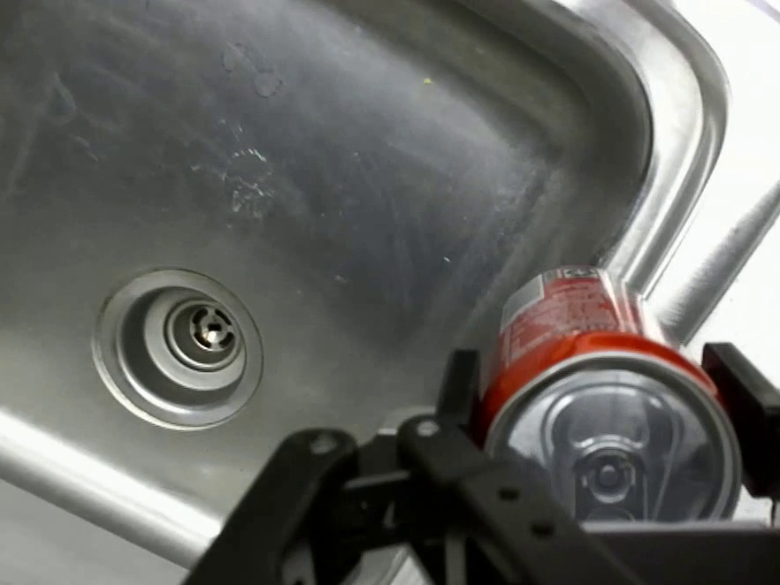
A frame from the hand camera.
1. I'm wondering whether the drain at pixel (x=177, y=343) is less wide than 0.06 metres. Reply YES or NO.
NO
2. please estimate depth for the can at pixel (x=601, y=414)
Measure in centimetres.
14.1 centimetres
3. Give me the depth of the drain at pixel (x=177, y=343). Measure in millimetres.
464 millimetres
